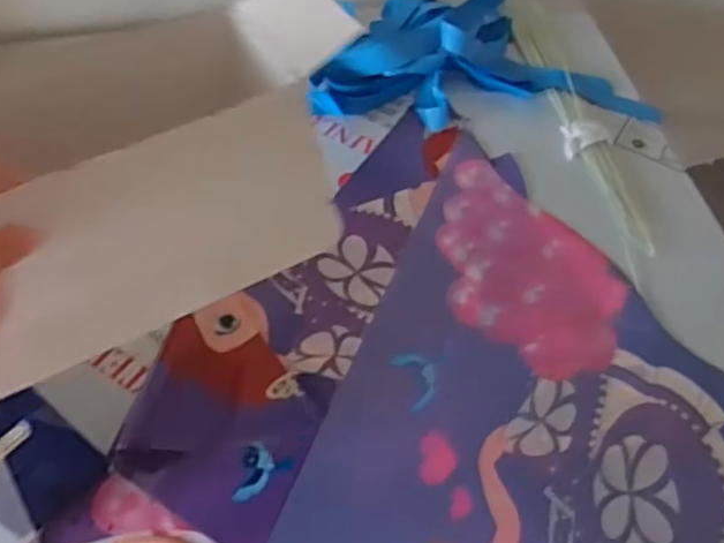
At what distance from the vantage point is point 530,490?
52.6 cm

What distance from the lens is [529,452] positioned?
0.541 m

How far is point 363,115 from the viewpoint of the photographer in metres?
0.758

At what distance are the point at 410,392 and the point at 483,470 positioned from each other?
0.085 metres

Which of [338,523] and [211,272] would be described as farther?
[338,523]

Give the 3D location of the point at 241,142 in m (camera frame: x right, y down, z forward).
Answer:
(-0.064, -0.071, 0.392)

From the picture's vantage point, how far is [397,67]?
30.30 inches

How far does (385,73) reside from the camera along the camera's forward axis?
2.522 ft

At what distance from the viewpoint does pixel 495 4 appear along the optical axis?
840 millimetres

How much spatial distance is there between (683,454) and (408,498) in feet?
0.710

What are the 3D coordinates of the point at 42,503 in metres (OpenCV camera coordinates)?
(-0.207, 0.151, 0.507)

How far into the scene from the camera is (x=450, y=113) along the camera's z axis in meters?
0.757

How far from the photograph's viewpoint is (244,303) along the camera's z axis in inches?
24.56

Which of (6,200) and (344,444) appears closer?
(6,200)

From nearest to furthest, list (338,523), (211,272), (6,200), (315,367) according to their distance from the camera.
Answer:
(6,200), (211,272), (338,523), (315,367)

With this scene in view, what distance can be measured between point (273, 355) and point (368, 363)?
7.8 cm

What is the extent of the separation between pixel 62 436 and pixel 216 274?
18.9cm

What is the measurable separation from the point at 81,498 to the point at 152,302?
0.738 feet

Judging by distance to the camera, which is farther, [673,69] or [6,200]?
[673,69]

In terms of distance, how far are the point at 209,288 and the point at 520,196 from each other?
1.261ft

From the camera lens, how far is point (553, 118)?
739mm

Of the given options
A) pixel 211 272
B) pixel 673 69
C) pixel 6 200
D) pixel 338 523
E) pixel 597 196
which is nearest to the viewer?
pixel 6 200

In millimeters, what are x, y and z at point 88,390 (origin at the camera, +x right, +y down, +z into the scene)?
(-243, 106, 684)
